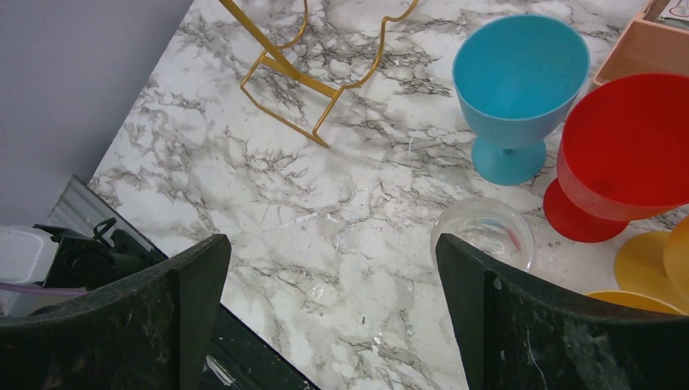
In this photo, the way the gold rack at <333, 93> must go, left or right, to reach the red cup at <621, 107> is right.
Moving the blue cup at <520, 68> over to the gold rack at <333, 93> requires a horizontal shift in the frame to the left.
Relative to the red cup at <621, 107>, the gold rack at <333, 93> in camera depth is farther.
